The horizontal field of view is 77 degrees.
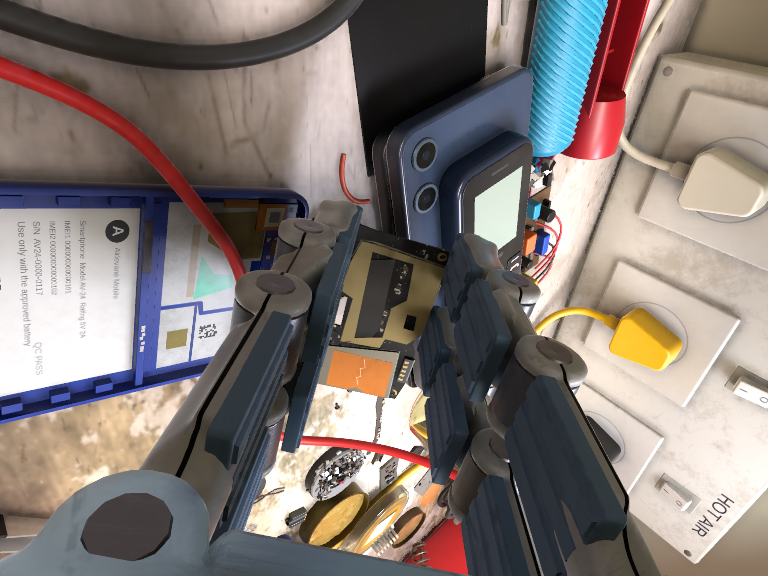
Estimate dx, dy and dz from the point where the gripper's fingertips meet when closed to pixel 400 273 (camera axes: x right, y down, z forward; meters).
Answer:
(0.004, -0.012, 0.016)

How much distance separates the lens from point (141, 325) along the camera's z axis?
155 millimetres

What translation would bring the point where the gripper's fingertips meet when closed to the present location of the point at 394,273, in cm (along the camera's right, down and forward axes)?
(0.1, -1.2, 1.7)

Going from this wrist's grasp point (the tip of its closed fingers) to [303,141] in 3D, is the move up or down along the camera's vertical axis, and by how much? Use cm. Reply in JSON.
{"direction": "up", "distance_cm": 5.7}

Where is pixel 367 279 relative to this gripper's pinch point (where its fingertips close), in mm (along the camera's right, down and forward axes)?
(-8, -10, 17)

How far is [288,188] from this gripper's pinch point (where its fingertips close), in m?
0.059

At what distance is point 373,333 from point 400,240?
0.037 metres

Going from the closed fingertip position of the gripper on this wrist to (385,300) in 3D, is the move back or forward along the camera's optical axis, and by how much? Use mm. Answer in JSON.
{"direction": "forward", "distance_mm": 20}

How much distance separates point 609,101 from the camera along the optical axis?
0.233m

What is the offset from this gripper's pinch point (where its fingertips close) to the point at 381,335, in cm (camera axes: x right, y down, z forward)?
(-0.3, 1.0, 2.8)

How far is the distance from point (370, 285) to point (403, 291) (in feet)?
0.038

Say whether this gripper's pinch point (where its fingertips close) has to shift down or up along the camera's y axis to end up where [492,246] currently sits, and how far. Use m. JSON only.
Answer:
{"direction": "up", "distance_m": 0.020}

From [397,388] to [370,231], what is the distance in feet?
0.211

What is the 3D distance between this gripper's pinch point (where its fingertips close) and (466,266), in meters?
0.027

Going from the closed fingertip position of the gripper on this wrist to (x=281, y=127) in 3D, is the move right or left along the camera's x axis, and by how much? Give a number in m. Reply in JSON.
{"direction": "left", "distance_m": 0.036}

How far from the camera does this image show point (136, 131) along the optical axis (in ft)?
0.407

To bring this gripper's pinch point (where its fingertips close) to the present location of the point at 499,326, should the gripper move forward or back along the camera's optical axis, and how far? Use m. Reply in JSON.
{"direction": "back", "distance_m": 0.042}

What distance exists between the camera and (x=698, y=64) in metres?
0.283

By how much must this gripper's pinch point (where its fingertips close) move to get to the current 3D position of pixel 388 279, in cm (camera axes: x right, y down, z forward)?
(-0.1, -1.0, 1.7)

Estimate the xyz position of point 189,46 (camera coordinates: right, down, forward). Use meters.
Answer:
(-0.050, -0.062, 0.125)
